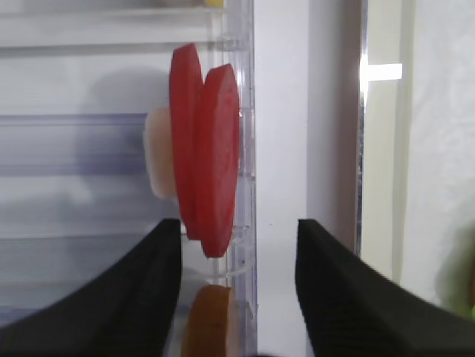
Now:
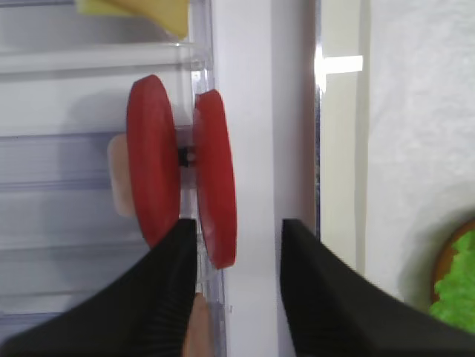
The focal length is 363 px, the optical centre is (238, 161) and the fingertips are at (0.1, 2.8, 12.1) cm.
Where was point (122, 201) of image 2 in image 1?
[159, 182]
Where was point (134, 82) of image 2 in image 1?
[175, 51]
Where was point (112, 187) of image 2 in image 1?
[147, 167]
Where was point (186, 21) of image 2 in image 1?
out of view
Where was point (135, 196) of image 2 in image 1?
[176, 175]
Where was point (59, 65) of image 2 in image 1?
[80, 40]
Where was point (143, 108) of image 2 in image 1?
[188, 76]
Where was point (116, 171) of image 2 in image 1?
[153, 148]
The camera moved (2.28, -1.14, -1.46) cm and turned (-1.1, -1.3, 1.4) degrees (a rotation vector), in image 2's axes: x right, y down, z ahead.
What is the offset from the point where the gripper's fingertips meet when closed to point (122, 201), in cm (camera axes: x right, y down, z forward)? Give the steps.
Match in image 1: (159, 182)
Lens distortion: small
Corrected for the turn = (159, 182) rotated by (1.1, 1.3, -1.4) degrees = (168, 177)
Shift in x = 168 − 122 = 46 px
Pixels from centre = 168 − 238 = -70 px
Depth = (focal length × move right − pixels from centre × move ahead) ÷ shift = (363 × 2.28 − (-70) × (-1.46)) ÷ 46 = (827.64 − 102.2) ÷ 46 = 725.44 ÷ 46 = 15.8 cm
Right of the camera = (x − centre x) × depth ÷ focal length = (122 − 238) × 15.8 ÷ 363 = -5.0 cm
Down from the camera = (y − centre y) × depth ÷ focal length = (201 − 161) × 15.8 ÷ 363 = 1.7 cm
Offset = (right, down, depth) − fingertips = (-5.0, 1.7, 15.8) − (0.1, 2.8, 12.1) = (-5.1, -1.1, 3.7) cm
Between the fingers? no
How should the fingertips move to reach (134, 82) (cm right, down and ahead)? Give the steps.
Match in image 1: (175, 51)
Lens distortion: small
Corrected for the turn = (175, 51) rotated by (1.1, 1.3, -1.4) degrees = (180, 45)
Shift in x = 180 − 134 = 46 px
Pixels from centre = 180 − 238 = -58 px
Depth = (focal length × move right − pixels from centre × move ahead) ÷ shift = (363 × 2.28 − (-58) × (-1.46)) ÷ 46 = (827.64 − 84.68) ÷ 46 = 742.96 ÷ 46 = 16.2 cm
Right of the camera = (x − centre x) × depth ÷ focal length = (134 − 238) × 16.2 ÷ 363 = -4.6 cm
Down from the camera = (y − centre y) × depth ÷ focal length = (82 − 161) × 16.2 ÷ 363 = -3.5 cm
Offset = (right, down, depth) − fingertips = (-4.6, -3.5, 16.2) − (0.1, 2.8, 12.1) = (-4.7, -6.3, 4.1) cm
Between the fingers? no
